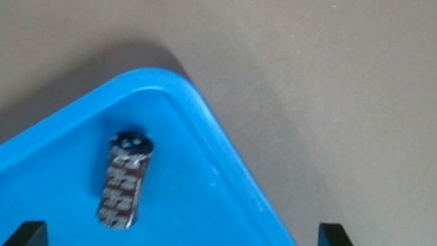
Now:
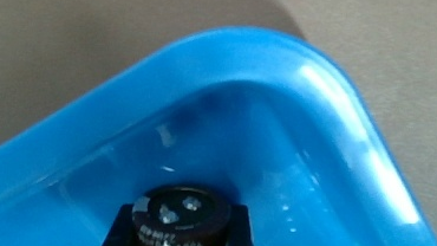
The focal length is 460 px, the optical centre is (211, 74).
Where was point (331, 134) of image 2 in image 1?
[188, 110]
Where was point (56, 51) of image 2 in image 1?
[62, 73]
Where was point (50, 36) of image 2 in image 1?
[59, 66]
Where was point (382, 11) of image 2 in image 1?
[217, 53]
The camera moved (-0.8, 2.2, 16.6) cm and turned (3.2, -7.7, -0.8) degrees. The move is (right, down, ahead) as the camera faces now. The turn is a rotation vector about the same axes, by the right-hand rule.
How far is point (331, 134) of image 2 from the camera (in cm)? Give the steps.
Same point in image 1: (188, 110)
Lens distortion: small
With the camera's turn undone = (188, 110) rotated by (-3.2, 7.7, 0.8) degrees = (249, 136)
Parallax in x = 249 - 331 = -82 px
Pixels from centre = 249 - 211 = 38 px
Depth = (focal length * move right - pixels from centre * move ahead) / parallax = (460 * (-0.8) - 38 * 16.6) / (-82) = (-368 - 630.8) / (-82) = -998.8 / (-82) = 12.2 cm
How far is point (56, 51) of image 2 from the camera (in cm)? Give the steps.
Same point in image 1: (62, 73)
Lens distortion: small
With the camera's turn undone = (62, 73) rotated by (-3.2, 7.7, 0.8) degrees = (128, 97)
Parallax in x = 128 - 56 = 72 px
Pixels from centre = 128 - 211 = -83 px
Depth = (focal length * move right - pixels from centre * move ahead) / parallax = (460 * (-0.8) - (-83) * 16.6) / 72 = (-368 - (-1377.8)) / 72 = 1009.8 / 72 = 14.0 cm
